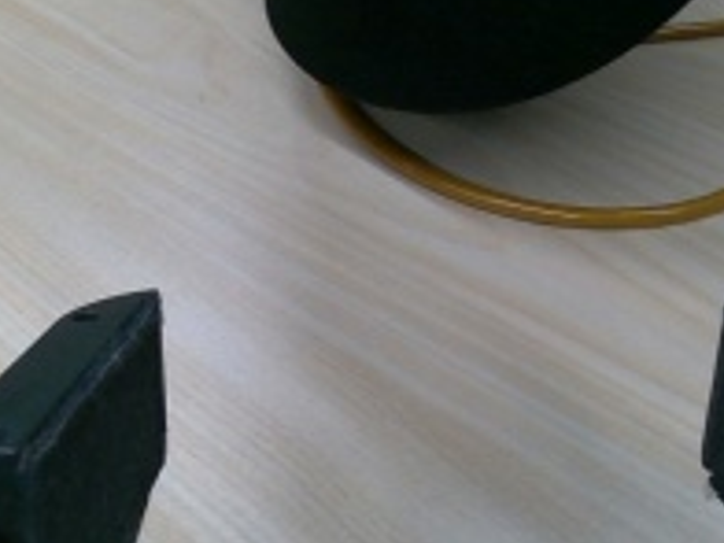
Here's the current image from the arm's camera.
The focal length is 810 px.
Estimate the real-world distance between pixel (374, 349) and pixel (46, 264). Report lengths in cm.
That's roughly 8.5 cm.
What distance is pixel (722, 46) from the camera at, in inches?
Around 10.5 in.
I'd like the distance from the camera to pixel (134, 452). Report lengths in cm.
That's 7.9 cm.
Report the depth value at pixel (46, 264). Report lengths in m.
Roughly 0.199 m.
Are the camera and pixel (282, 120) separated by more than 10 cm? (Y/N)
Y
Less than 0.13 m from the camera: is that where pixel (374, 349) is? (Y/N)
N
